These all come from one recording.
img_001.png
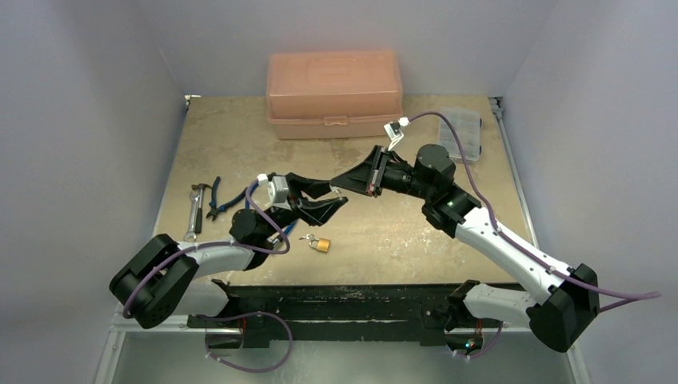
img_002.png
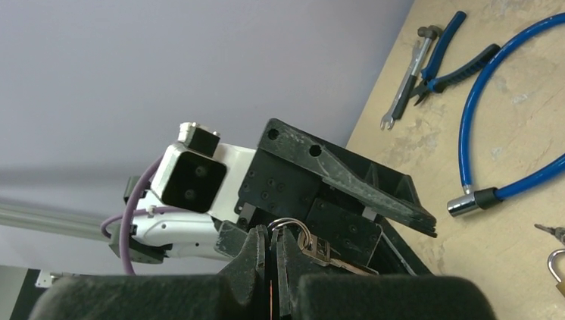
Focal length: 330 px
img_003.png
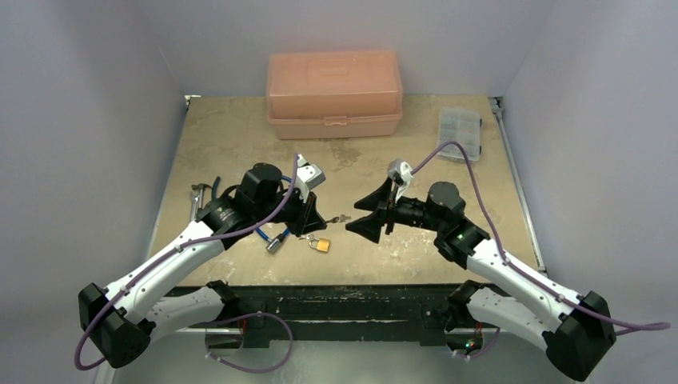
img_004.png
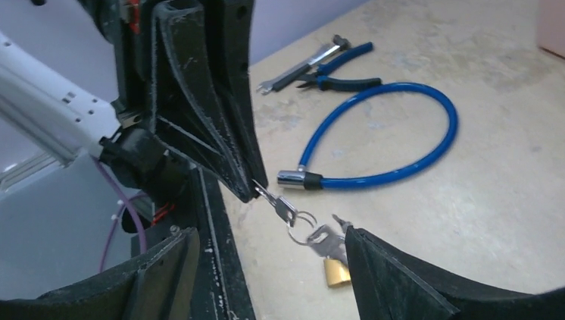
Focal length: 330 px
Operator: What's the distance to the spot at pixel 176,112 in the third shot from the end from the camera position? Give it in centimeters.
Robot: approx. 67.4cm
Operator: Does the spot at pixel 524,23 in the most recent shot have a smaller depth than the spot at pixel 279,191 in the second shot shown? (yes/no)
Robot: no
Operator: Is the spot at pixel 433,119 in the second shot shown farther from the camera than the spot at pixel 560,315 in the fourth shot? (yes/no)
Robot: yes
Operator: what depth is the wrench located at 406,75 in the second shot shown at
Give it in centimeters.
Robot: approx. 59.5cm
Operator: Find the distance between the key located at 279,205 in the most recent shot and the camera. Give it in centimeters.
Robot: approx. 22.5cm
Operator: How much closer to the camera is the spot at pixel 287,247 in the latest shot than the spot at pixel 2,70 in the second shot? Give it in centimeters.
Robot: 17.1cm
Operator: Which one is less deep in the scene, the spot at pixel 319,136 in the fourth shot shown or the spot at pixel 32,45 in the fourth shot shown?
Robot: the spot at pixel 319,136 in the fourth shot shown
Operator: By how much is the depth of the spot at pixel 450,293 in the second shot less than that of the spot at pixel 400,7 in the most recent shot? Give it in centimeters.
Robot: 61.0cm
